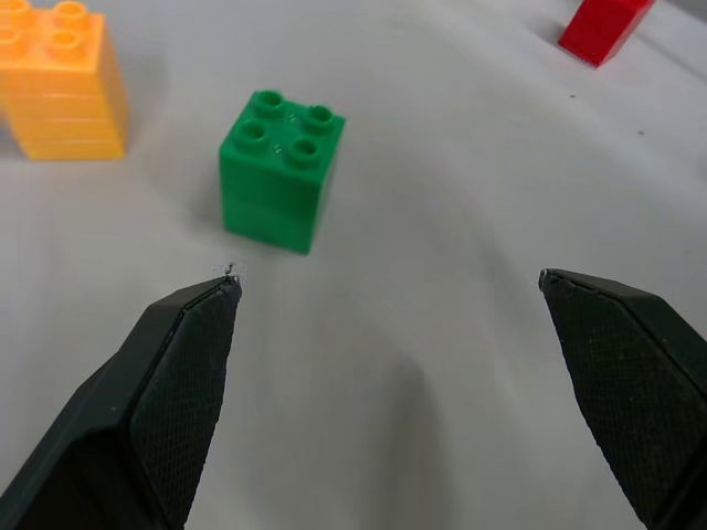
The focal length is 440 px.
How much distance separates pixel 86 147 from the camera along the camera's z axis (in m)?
0.16

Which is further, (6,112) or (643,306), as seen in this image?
(6,112)

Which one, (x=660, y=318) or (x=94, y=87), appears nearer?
(x=660, y=318)

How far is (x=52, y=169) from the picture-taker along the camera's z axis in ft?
0.53

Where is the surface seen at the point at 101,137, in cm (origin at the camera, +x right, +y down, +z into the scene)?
(-9.2, -4.7, 15.7)

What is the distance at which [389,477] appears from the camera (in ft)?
0.39

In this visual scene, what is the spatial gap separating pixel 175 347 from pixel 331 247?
99 mm

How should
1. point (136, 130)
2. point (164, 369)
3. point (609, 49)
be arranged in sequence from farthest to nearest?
1. point (609, 49)
2. point (136, 130)
3. point (164, 369)

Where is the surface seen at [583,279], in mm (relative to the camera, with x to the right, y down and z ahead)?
(47, 3, 88)

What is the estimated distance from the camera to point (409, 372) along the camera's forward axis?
0.458ft

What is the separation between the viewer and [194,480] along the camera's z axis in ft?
0.23

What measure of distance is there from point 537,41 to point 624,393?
0.969ft

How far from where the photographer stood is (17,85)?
134mm

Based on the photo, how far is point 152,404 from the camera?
0.196 feet

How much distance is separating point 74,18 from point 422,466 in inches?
6.94

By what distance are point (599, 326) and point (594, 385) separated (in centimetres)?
1.1

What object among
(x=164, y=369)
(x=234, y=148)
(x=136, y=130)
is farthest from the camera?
(x=136, y=130)

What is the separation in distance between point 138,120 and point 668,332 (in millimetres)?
197

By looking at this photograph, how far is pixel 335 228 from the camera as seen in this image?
0.17m

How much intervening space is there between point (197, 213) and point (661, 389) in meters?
0.15

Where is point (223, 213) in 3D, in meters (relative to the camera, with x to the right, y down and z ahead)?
(-0.044, -0.018, 0.148)

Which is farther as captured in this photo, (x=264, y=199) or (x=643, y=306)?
(x=264, y=199)

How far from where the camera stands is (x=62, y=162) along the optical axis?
165 millimetres
